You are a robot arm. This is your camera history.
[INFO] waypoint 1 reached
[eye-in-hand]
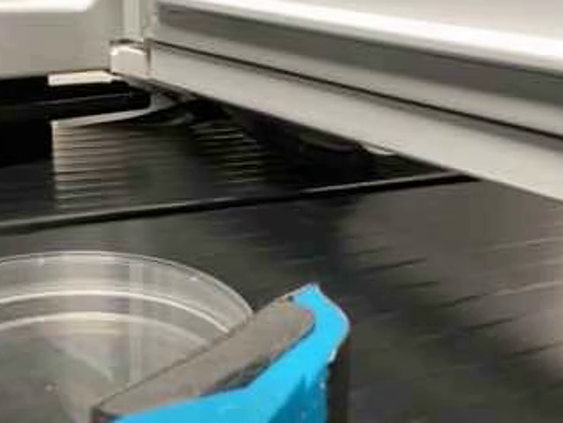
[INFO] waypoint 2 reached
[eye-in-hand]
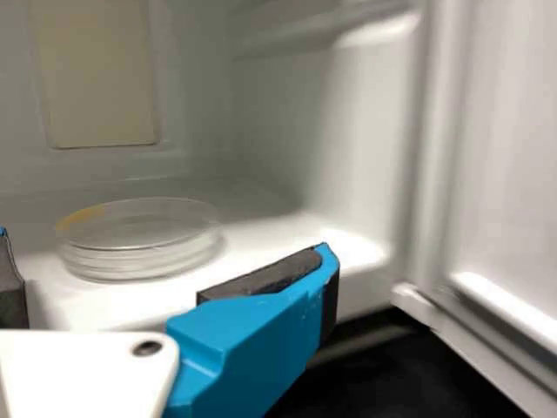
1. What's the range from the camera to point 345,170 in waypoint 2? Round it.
27 cm.
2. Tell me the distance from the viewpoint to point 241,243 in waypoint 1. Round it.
31 cm.
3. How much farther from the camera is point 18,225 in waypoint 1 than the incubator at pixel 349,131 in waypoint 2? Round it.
5 cm.
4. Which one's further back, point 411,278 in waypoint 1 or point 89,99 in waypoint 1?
Point 89,99 in waypoint 1.
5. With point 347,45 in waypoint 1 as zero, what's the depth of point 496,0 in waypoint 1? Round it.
-5 cm.
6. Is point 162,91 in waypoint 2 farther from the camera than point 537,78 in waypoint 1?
Yes.
